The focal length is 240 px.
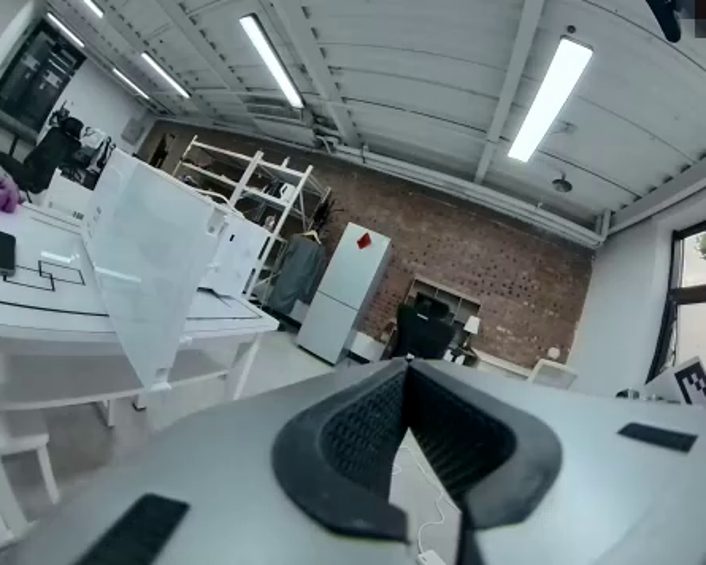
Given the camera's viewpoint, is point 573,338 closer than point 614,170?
No

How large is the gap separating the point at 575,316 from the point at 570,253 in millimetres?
867

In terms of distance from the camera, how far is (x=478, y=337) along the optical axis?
2.66m

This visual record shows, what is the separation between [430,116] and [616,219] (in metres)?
2.65

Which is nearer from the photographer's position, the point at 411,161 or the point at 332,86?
the point at 332,86

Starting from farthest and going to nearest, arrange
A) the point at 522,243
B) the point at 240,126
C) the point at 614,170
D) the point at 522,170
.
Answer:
the point at 240,126 → the point at 522,243 → the point at 522,170 → the point at 614,170

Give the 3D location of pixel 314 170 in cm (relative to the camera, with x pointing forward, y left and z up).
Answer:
(338.2, 61.8, 165.4)

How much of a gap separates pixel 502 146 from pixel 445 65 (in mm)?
1047

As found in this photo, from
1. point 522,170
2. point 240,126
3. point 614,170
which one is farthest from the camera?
point 240,126

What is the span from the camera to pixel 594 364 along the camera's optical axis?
1850 mm

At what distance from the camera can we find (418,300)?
1.88 m

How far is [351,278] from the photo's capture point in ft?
8.26

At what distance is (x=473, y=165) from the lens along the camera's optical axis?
2481 mm

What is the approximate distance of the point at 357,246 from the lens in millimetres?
2523

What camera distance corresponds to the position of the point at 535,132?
1226mm

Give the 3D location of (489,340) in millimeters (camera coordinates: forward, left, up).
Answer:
(2628, -1628, -763)

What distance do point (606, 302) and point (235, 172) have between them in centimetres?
552.3

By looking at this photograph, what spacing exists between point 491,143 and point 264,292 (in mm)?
3043

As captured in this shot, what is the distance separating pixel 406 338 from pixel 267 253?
1.82 metres

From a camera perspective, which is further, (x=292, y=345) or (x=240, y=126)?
(x=240, y=126)

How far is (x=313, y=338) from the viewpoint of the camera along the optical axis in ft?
8.49

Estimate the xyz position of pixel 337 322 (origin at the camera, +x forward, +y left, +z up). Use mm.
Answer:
(2528, 167, -419)

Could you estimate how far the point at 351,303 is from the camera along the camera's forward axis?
2.50m
